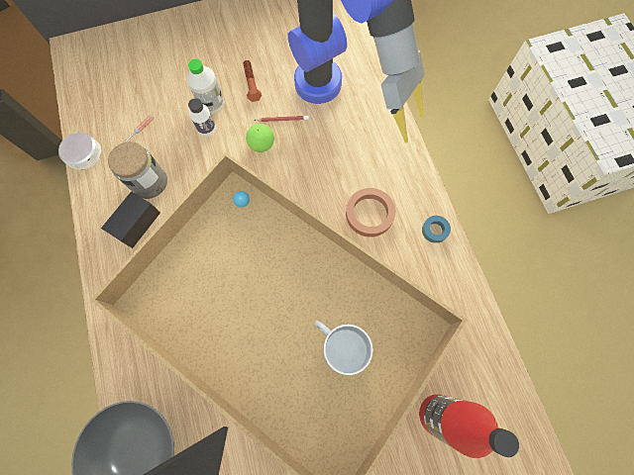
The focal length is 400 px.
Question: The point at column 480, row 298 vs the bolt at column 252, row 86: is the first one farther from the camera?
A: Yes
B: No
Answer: B

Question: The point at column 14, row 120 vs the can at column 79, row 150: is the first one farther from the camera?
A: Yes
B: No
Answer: A

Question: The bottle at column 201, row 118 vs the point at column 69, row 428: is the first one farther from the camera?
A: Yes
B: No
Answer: B

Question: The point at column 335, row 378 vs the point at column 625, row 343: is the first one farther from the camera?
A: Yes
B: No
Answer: B

